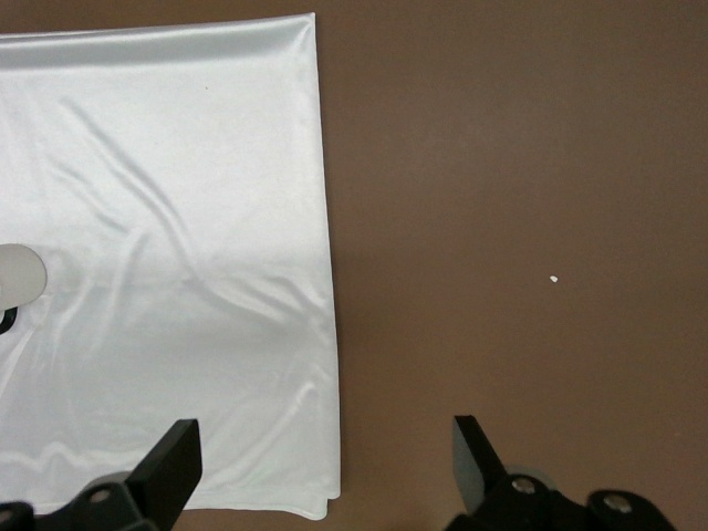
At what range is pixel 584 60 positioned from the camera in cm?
52.8

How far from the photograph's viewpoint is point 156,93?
561 millimetres

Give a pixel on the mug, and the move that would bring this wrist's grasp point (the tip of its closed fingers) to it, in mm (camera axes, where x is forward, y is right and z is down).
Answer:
(20, 276), offset (432, -462, -47)

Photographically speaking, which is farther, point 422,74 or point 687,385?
point 687,385

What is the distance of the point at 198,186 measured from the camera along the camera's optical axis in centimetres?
58.1

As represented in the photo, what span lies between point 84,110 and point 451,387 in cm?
63.4

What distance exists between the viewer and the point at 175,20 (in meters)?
0.544

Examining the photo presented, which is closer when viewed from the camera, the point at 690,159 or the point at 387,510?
the point at 690,159

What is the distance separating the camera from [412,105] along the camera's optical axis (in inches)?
21.58

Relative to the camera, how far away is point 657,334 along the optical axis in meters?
0.584

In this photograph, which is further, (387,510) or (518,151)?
(387,510)

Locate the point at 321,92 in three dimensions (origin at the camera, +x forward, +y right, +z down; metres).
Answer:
(0.551, -0.045, -0.226)

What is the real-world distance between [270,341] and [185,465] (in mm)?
486

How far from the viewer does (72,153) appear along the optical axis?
0.581 m

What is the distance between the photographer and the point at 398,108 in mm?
550

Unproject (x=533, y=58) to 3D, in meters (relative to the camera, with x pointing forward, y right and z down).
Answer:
(0.530, 0.221, -0.261)

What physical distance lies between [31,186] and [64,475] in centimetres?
44.7

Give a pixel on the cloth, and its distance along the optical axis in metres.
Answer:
(165, 220), 0.592 metres

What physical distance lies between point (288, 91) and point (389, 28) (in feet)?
0.492
